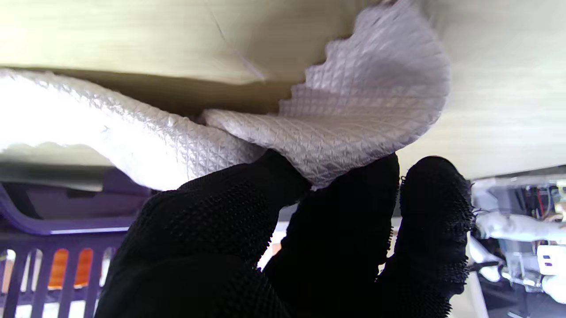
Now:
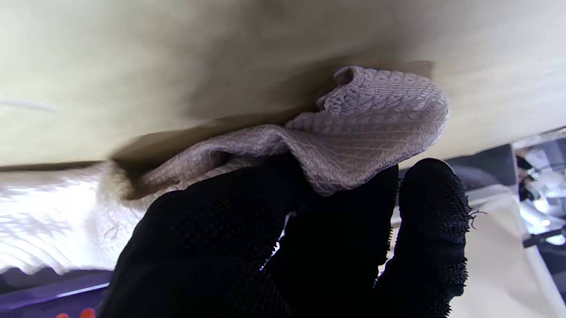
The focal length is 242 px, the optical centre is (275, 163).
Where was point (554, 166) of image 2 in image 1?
[502, 210]
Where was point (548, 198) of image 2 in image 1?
[491, 238]
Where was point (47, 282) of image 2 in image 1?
[81, 216]
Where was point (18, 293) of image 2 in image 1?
[55, 221]
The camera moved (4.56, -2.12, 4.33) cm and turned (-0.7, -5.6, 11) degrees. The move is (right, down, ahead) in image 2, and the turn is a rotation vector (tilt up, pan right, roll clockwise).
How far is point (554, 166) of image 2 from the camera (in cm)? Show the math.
Match in image 1: (502, 210)
Lens distortion: too large to triangulate
Depth by eye ≈ 116.8 cm
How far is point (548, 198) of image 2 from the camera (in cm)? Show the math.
Match in image 1: (491, 238)
Lens distortion: too large to triangulate
Depth by eye ≈ 107.3 cm
